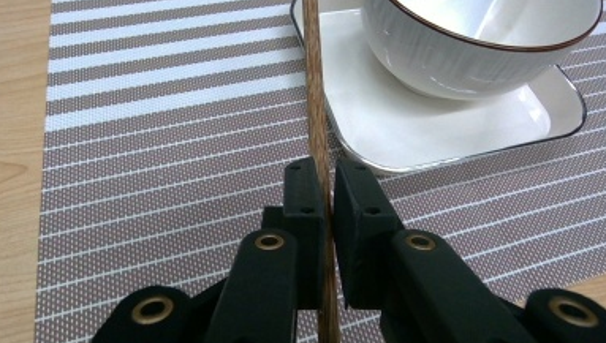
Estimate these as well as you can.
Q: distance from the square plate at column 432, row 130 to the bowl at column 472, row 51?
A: 2.4 inches
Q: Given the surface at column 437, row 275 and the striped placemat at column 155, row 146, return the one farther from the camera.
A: the striped placemat at column 155, row 146
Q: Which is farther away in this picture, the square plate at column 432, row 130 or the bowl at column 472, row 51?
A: the square plate
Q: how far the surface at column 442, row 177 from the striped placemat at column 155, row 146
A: 6.3 inches
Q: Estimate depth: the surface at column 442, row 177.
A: 7.6 inches
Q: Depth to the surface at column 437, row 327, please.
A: 2.1 inches
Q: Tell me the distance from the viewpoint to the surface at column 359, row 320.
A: 6.0 inches
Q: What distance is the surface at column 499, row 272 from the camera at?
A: 6.7 inches
